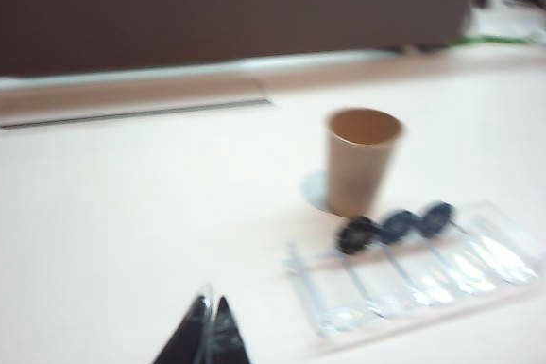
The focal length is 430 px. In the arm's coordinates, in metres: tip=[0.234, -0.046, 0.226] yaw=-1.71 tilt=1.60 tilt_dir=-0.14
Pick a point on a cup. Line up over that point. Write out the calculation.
Cup: pixel (364, 135)
Spot straight below the gripper: below the picture
Offset right in the picture ≈ 0.115 m
Offset up in the picture ≈ 0.316 m
Picture right, in the arm's axes = (cos(yaw), sin(yaw)) = (cos(-1.71), sin(-1.71)) = (-0.139, -0.990)
Picture up, in the arm's axes = (-sin(yaw), cos(yaw)) = (0.990, -0.139)
Move = offset right × picture right + offset up × picture up = 0.115 × (-0.139, -0.990) + 0.316 × (0.990, -0.139) = (0.297, -0.158) m
Target = tip + move = (0.234, -0.046) + (0.297, -0.158) = (0.531, -0.204) m
Length of the move = √(0.297² + (-0.158)²) = 0.336 m
Already lined up (within 0.02 m)? 0.336 ≥ 0.02, so no
